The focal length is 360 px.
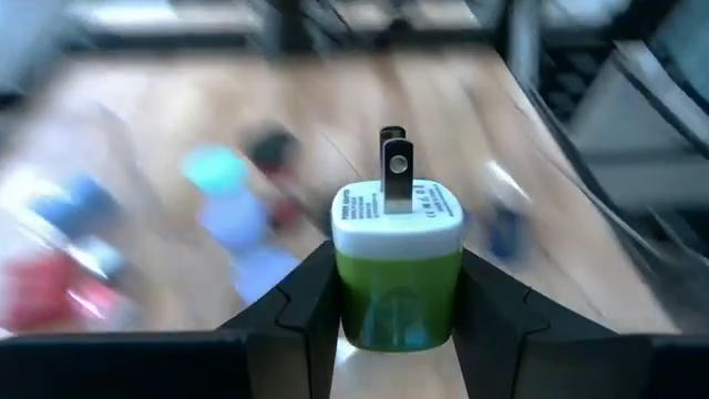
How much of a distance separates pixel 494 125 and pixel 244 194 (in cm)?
37.3

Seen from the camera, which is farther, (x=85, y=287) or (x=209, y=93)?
(x=209, y=93)

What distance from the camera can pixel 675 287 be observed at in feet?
1.116

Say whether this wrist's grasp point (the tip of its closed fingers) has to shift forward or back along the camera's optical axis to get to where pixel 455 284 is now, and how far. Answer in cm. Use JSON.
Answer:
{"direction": "back", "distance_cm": 2.4}

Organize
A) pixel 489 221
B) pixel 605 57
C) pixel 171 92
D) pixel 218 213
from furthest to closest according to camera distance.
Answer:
1. pixel 605 57
2. pixel 171 92
3. pixel 489 221
4. pixel 218 213

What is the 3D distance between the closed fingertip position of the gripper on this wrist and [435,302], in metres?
0.029

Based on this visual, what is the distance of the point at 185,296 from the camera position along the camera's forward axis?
0.334 metres

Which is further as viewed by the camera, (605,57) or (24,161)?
(605,57)

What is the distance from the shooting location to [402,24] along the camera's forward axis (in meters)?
0.635

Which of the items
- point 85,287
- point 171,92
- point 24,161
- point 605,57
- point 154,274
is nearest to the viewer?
point 85,287

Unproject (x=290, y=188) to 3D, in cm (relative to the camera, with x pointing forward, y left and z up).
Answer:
(42.1, 7.7, 1.6)

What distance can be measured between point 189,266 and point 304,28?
42.7 cm

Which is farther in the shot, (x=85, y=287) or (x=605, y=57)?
(x=605, y=57)

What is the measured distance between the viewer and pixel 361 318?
83mm

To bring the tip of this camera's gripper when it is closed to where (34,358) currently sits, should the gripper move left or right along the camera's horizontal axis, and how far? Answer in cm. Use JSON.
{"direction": "left", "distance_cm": 4.2}

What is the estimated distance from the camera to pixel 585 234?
0.388 m

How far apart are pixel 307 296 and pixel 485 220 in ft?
1.184

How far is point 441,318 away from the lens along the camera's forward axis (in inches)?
3.32

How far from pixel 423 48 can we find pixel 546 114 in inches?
9.63

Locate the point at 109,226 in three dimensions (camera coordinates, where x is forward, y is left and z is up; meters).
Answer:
(0.379, 0.264, -0.026)

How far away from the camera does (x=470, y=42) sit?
642mm

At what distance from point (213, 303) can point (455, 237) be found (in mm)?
308

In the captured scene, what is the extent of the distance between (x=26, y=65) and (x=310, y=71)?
0.427 meters

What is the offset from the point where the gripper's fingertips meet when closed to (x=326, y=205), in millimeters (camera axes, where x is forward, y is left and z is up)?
(297, 45, 15)

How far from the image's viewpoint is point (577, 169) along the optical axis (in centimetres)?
45.2

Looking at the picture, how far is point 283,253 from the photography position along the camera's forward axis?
0.816 feet

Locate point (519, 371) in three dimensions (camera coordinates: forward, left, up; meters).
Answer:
(0.062, -0.028, -0.030)
